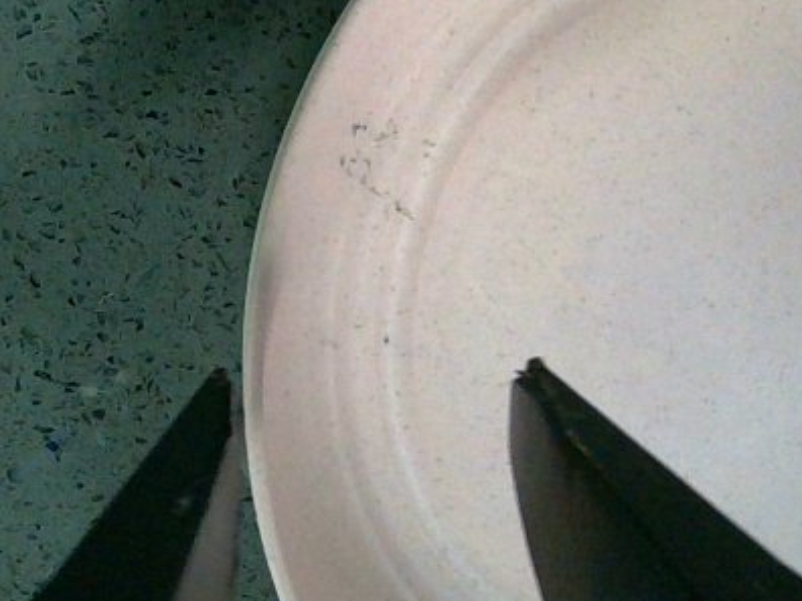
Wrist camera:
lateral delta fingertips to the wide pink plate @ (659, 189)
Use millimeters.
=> right: 69 mm
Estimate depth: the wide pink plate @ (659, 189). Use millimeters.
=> ~170 mm
